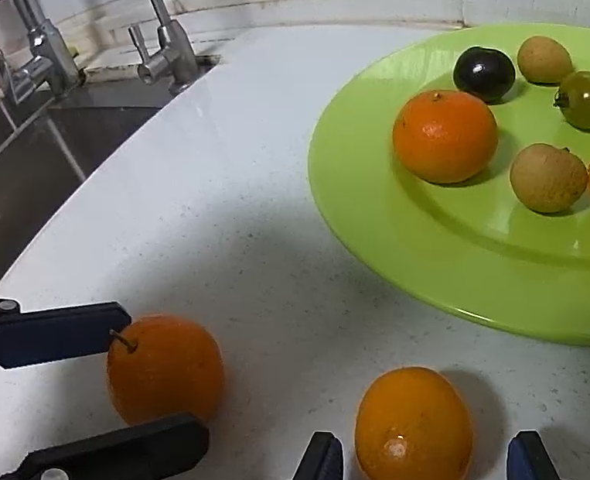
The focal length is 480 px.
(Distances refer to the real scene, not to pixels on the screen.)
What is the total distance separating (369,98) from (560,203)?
0.111 meters

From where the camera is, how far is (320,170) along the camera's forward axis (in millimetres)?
192

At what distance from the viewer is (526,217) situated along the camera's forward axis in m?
0.160

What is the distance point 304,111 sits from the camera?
0.269 meters

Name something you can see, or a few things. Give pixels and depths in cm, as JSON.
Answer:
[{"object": "green plate", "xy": [573, 317], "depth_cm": 11.6}, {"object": "large orange", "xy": [167, 368], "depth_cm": 13.4}, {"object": "smaller orange", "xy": [414, 433], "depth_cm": 10.1}]

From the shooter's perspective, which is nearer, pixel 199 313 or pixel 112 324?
pixel 112 324

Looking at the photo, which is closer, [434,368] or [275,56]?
[434,368]

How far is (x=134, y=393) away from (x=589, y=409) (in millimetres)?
135

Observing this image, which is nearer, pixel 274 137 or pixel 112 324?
pixel 112 324

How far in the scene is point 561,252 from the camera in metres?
0.145

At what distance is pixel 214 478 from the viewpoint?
0.449ft

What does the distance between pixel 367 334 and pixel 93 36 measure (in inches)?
24.88

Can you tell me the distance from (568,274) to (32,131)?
594mm

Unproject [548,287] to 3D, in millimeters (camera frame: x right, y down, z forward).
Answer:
(76, 13, 129)

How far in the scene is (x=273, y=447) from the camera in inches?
5.43

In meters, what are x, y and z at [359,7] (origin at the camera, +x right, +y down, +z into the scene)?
(0.039, -0.183, 0.342)

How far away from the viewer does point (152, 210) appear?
25.0 cm

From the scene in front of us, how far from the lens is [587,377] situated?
0.386ft
